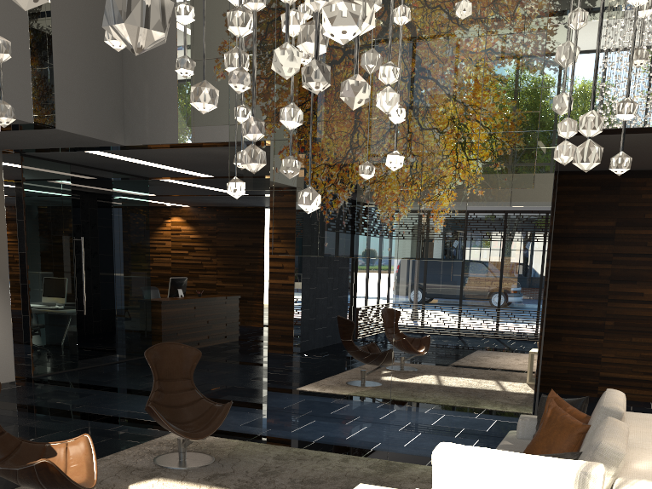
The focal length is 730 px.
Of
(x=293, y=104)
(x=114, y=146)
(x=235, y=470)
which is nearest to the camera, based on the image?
(x=293, y=104)

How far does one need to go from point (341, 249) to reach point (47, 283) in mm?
5037

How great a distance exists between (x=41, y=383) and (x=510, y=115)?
6416 mm

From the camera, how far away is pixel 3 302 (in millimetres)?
9149

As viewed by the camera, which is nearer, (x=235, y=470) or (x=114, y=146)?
(x=235, y=470)

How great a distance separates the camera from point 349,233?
21.5ft

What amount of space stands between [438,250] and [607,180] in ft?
11.0

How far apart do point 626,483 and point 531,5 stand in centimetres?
403

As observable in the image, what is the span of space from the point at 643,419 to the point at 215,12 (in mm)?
4989

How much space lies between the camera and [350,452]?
6.14 m

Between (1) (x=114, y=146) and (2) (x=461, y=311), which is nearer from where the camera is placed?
(2) (x=461, y=311)

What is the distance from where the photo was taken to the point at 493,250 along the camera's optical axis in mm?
7002

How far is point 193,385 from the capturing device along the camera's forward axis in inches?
236

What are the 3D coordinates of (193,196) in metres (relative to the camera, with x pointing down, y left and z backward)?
(-0.92, 2.68, -15.45)

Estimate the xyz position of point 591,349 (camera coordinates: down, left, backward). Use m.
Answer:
(1.33, -3.41, -9.37)

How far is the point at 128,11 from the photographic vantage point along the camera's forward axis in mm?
484

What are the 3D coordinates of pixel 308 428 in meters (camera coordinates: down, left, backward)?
(1.78, 0.17, -7.01)

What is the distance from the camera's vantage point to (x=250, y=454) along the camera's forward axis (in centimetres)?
595

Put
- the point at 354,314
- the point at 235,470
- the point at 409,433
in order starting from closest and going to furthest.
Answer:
the point at 235,470, the point at 409,433, the point at 354,314

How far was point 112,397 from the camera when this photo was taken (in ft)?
27.3

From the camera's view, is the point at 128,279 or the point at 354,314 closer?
the point at 354,314

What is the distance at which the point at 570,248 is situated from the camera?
31.3ft

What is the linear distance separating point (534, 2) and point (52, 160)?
6523 mm
